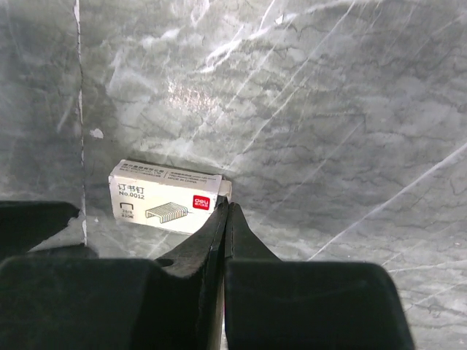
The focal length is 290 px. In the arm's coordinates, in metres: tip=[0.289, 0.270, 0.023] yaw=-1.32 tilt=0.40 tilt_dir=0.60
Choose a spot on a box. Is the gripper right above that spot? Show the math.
Box: at (166, 198)
Going straight down, the gripper lands at: (232, 198)
Error right in the image ≈ -0.031 m
Error up in the image ≈ 0.008 m
Image right, in the arm's axes = (cos(yaw), sin(yaw)) = (cos(-1.32), sin(-1.32)) = (0.248, -0.969)
Image up, in the arm's axes = (-sin(yaw), cos(yaw)) = (0.969, 0.248)
Move = error right × image right + error up × image up = -0.031 × (0.248, -0.969) + 0.008 × (0.969, 0.248) = (0.000, 0.032) m
New position = tip + move = (0.289, 0.270) + (0.000, 0.032) = (0.289, 0.302) m
Distance to move = √(0.000² + 0.032²) = 0.032 m
Lined up (within 0.02 m)? 0.032 ≥ 0.02, so no
